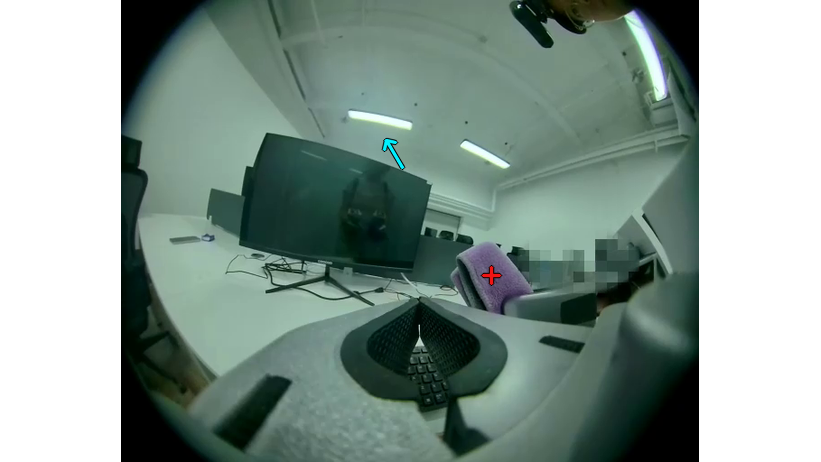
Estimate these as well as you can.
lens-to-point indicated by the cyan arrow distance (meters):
3.22
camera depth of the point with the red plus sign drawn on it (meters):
0.11
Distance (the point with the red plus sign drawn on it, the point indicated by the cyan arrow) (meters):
4.05
